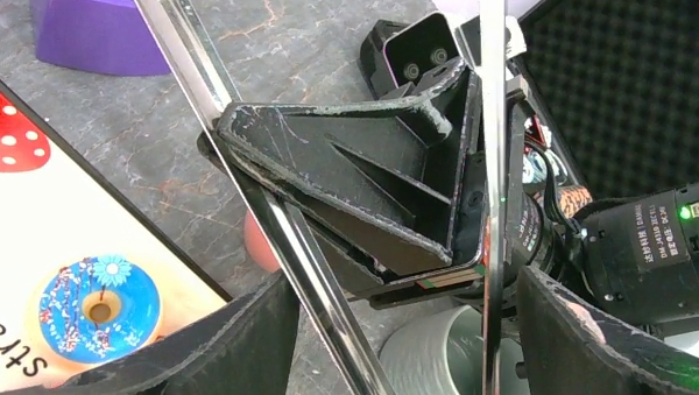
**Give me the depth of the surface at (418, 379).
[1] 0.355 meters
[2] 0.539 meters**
[1]

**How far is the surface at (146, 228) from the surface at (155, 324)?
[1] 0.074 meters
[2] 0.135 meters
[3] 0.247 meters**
[1]

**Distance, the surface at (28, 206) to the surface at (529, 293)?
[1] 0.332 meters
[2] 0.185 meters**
[1]

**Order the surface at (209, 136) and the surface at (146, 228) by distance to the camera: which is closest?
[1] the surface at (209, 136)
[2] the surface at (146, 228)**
[1]

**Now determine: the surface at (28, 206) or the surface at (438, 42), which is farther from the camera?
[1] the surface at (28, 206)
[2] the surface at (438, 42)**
[1]

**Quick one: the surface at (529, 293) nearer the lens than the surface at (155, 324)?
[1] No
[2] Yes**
[2]

